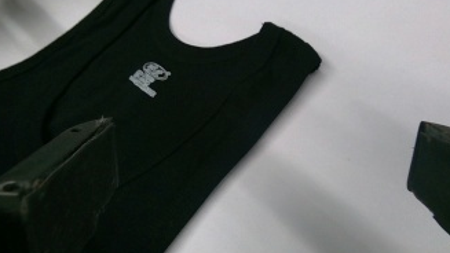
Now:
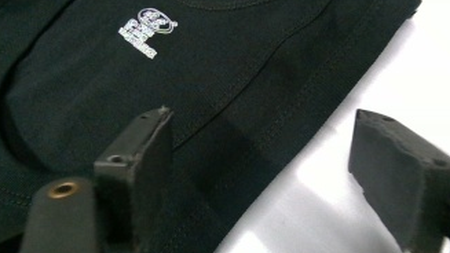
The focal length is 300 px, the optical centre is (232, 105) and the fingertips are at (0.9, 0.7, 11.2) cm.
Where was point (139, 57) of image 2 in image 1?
[144, 96]
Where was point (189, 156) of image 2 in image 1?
[166, 170]
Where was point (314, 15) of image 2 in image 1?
[258, 68]
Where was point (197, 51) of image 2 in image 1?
[183, 92]
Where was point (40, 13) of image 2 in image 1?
[73, 65]
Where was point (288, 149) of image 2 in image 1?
[232, 160]
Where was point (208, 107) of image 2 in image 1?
[189, 128]
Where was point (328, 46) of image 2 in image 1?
[265, 88]
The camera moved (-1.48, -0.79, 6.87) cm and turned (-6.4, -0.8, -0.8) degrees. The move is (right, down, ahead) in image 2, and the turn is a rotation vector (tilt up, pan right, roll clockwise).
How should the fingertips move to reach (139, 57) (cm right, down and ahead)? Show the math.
Same point in image 1: (144, 96)
Lens distortion: small
Without the rotation = (144, 96) rotated by (6.4, 0.8, 0.8) degrees = (148, 61)
Shift in x = 148 - 139 = 9 px, too small to triangulate
Estimated depth ≈ 14.5 cm
Right of the camera = (x - centre x) · depth / focal length = (139 - 232) · 14.5 / 300 = -4.5 cm
Down from the camera = (y - centre y) · depth / focal length = (57 - 105) · 14.5 / 300 = -2.3 cm
Offset = (right, down, depth) - fingertips = (-4.5, -2.3, 14.5) - (0.9, 0.7, 11.2) = (-5.4, -3.0, 3.3) cm
Would the fingertips close on that exact spot? no
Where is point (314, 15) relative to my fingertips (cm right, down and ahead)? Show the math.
Same point in image 1: (258, 68)
Lens distortion: small
Without the rotation = (258, 68) rotated by (6.4, 0.8, 0.8) degrees = (264, 34)
Shift in x = 264 - 314 = -50 px
Pixels from centre = 264 - 232 = 32 px
Depth = (focal length · move right - pixels from centre · move ahead) / shift = (300 · (-1.48) - 32 · 6.87) / (-50) = (-444 - 219.84) / (-50) = -663.84 / (-50) = 13.3 cm
Right of the camera = (x - centre x) · depth / focal length = (314 - 232) · 13.3 / 300 = 3.6 cm
Down from the camera = (y - centre y) · depth / focal length = (15 - 105) · 13.3 / 300 = -4.0 cm
Offset = (right, down, depth) - fingertips = (3.6, -4.0, 13.3) - (0.9, 0.7, 11.2) = (2.7, -4.7, 2.1) cm
Would the fingertips close on that exact spot? no
